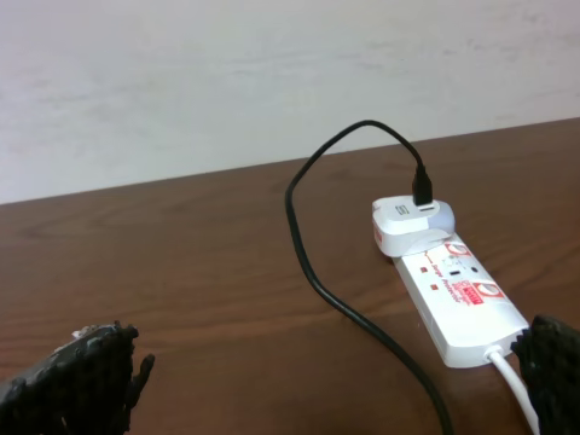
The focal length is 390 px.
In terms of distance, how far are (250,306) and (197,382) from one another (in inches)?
3.15

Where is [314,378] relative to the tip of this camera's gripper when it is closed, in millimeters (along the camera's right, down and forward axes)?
(11, 80, 183)

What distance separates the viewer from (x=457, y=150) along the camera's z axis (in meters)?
0.57

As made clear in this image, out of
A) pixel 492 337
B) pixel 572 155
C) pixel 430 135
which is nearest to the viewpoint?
pixel 492 337

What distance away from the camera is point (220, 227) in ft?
1.56

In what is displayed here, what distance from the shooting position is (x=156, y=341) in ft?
1.10

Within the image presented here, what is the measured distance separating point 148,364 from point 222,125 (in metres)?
0.37

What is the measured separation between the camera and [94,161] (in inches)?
23.56

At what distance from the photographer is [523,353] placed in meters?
0.09

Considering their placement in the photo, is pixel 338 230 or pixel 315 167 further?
pixel 315 167

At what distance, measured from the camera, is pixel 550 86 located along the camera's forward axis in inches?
23.33

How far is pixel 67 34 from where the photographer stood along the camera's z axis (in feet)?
1.69

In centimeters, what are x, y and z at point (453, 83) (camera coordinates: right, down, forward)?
(25.1, -20.5, 58.1)

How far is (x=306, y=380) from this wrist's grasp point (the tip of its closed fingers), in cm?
20.0

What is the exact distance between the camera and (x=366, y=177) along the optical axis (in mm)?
533

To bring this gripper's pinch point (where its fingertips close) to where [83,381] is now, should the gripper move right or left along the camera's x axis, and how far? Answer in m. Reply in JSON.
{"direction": "left", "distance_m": 0.047}

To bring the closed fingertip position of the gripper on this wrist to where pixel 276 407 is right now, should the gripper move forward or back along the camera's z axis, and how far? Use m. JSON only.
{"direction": "forward", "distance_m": 0.169}

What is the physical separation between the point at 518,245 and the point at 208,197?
1.259ft

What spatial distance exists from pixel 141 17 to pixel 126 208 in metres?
0.25

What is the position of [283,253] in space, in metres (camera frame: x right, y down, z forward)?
(-0.006, 0.037, 0.412)

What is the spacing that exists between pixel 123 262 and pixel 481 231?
0.38m

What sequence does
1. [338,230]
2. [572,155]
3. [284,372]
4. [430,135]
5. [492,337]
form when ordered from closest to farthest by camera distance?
[492,337] → [284,372] → [338,230] → [572,155] → [430,135]

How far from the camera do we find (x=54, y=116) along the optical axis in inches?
22.18

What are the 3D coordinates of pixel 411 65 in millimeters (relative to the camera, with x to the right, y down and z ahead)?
(179, -223, 563)

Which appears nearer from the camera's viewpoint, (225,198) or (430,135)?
(225,198)

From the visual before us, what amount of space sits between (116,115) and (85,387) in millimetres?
559

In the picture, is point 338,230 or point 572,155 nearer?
point 338,230
